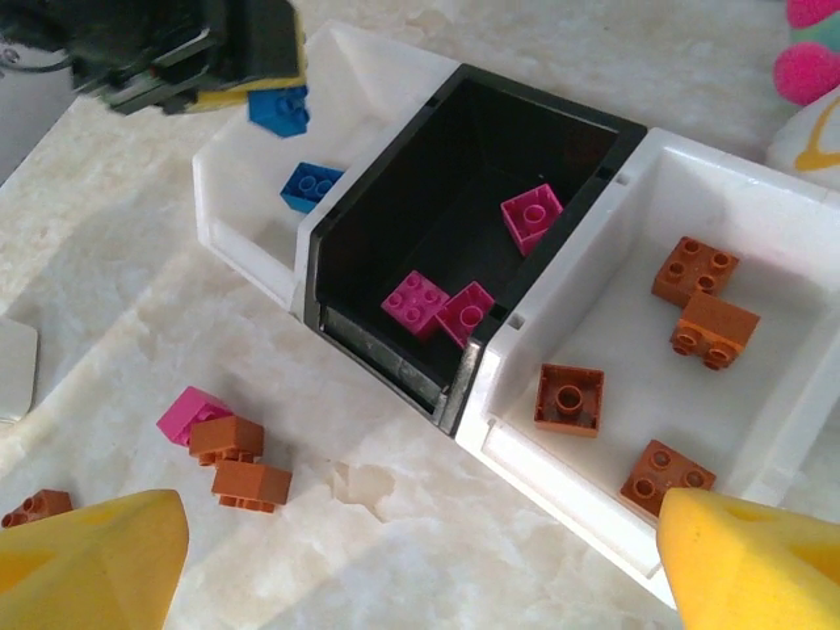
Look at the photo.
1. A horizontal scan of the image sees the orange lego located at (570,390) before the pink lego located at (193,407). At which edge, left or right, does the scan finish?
Left
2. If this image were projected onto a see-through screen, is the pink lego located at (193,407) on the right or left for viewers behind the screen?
Right
